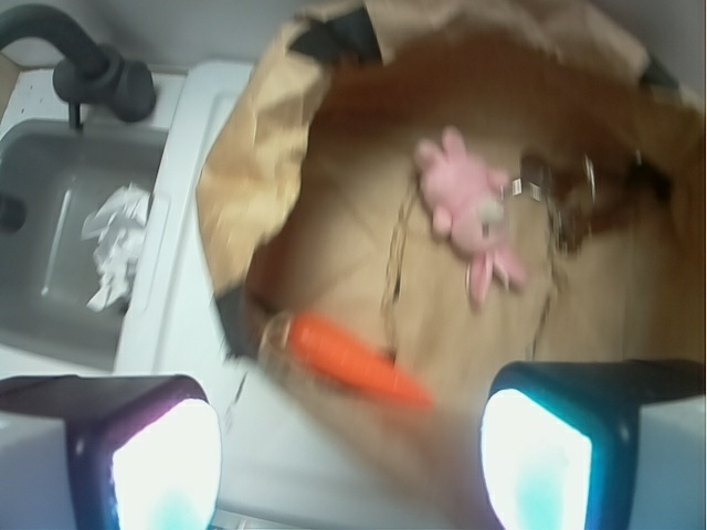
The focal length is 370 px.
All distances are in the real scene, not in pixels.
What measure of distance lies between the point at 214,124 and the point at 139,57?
0.09 m

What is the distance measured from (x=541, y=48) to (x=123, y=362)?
0.31 m

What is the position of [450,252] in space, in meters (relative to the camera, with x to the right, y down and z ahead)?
(0.076, -0.012, 0.242)

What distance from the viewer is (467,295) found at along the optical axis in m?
0.24

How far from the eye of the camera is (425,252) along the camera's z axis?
24.2 centimetres

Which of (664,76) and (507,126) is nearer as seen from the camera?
(664,76)

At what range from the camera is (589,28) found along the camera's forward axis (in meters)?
0.15

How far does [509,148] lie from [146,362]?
288 millimetres

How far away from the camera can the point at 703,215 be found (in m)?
0.17

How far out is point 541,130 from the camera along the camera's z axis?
0.24m

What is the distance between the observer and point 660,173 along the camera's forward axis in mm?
209

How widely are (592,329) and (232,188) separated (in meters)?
0.24

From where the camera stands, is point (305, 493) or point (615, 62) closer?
point (615, 62)

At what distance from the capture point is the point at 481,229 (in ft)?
0.70

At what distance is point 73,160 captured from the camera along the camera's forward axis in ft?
0.99

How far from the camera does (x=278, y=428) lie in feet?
0.77

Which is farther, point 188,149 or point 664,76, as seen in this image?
point 188,149

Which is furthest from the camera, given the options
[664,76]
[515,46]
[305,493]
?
[305,493]

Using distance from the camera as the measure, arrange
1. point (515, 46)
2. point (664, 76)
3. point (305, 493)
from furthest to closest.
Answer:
point (305, 493)
point (515, 46)
point (664, 76)

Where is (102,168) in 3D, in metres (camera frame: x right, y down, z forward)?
(-0.202, -0.088, 0.303)

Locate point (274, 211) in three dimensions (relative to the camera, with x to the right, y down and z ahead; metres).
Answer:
(-0.022, -0.021, 0.131)

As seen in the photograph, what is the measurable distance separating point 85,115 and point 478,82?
299mm

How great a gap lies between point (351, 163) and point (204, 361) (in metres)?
0.17
